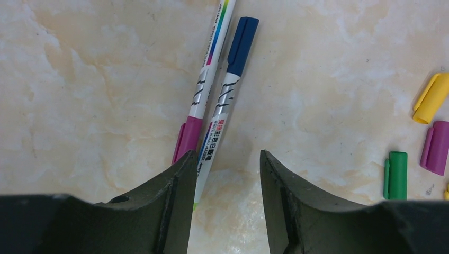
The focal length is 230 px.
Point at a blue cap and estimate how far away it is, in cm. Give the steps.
Pixel: (248, 23)
Edge pixels: (232, 73), (250, 17)
Apparent size = sqrt((250 - 232)^2 + (73 - 17)^2) = 59 px
Physical size: about 3.9 cm
Distance = focal length * physical size / apparent size = 230 * 3.9 / 59 = 15.2 cm
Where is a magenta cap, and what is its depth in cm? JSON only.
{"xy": [435, 150], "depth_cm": 17.4}
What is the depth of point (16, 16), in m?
0.148
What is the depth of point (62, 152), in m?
0.156
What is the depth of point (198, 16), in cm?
15.9
